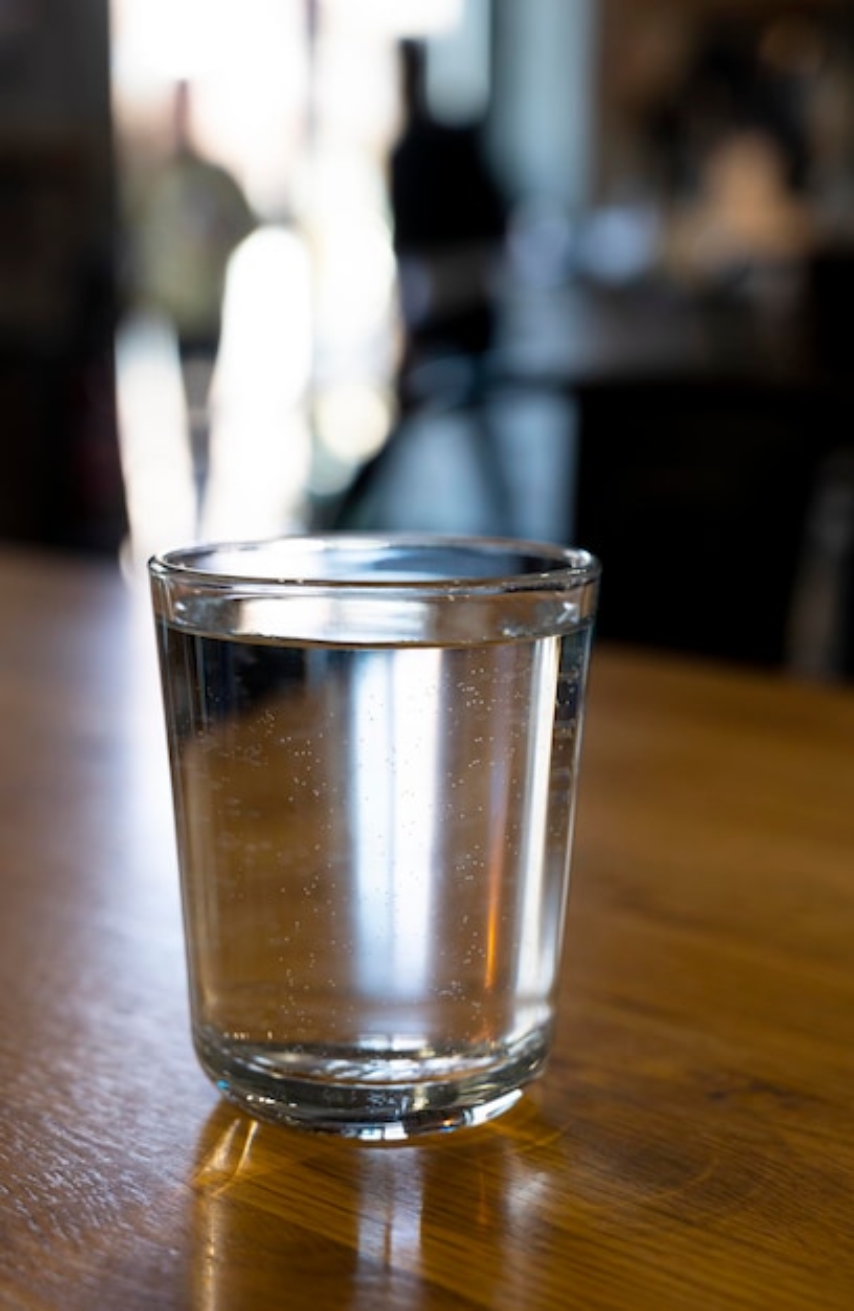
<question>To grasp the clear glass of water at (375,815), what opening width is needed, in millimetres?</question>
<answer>67</answer>
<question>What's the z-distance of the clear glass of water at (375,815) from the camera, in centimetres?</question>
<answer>44.5</answer>
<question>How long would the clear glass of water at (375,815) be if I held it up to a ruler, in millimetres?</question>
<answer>102</answer>
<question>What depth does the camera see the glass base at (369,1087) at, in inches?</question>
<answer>17.8</answer>
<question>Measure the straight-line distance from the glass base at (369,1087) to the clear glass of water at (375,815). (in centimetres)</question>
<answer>4.7</answer>
